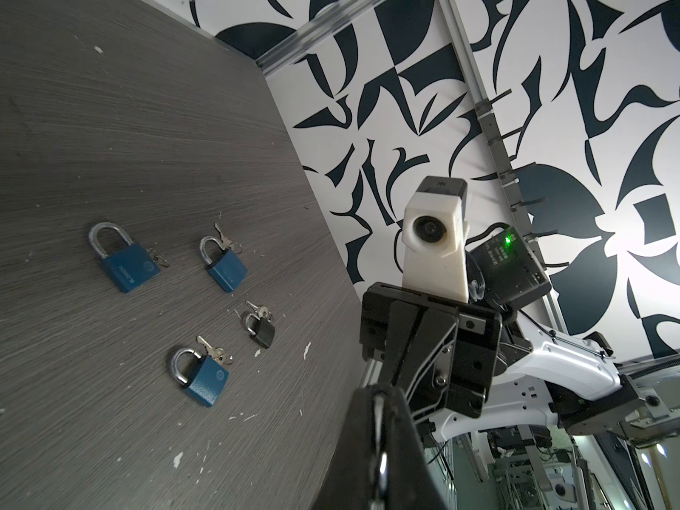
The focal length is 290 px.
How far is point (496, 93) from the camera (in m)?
0.650
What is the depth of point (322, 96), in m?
0.735
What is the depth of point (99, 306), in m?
0.249
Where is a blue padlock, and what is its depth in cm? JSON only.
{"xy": [131, 268], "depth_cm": 26.9}
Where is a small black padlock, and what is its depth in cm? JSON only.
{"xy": [258, 324], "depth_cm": 39.9}
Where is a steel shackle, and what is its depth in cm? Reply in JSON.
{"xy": [210, 238], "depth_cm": 37.3}
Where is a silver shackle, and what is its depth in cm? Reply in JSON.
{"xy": [105, 224], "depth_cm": 26.9}
